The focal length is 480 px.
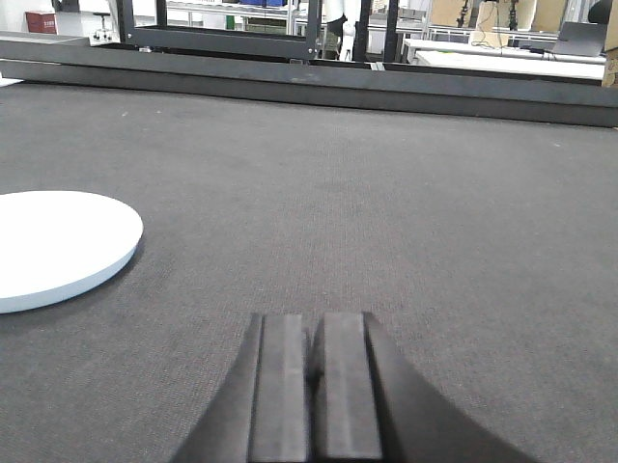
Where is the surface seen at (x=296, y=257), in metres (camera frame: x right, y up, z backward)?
(-0.011, -0.039, -0.447)

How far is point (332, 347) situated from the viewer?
0.10 metres

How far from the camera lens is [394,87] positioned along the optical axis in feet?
3.34

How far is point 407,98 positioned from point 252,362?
1.00 m

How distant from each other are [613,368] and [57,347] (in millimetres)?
378

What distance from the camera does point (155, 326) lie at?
342 mm

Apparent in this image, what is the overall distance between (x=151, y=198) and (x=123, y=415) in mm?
314

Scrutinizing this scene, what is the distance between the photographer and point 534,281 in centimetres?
43.3

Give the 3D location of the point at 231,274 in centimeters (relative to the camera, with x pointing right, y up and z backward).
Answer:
(-6.7, -5.1, -41.1)

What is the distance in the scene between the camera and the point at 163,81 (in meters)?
1.05

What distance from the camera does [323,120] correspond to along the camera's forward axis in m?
0.93

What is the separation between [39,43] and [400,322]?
1037 mm

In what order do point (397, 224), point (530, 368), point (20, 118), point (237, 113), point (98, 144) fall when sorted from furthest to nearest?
point (237, 113) > point (20, 118) > point (98, 144) > point (397, 224) > point (530, 368)

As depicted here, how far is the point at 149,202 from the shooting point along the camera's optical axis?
1.759 feet

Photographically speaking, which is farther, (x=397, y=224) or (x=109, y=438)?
(x=397, y=224)

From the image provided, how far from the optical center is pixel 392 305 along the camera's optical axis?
15.19 inches

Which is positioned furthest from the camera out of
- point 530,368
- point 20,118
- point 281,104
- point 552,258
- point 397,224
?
point 281,104

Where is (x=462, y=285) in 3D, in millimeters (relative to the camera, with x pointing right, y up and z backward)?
(136, -62, -421)

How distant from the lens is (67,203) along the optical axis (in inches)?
18.75

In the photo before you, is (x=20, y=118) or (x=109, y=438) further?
(x=20, y=118)

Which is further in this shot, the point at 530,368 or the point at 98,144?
the point at 98,144

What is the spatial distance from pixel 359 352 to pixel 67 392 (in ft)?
0.82
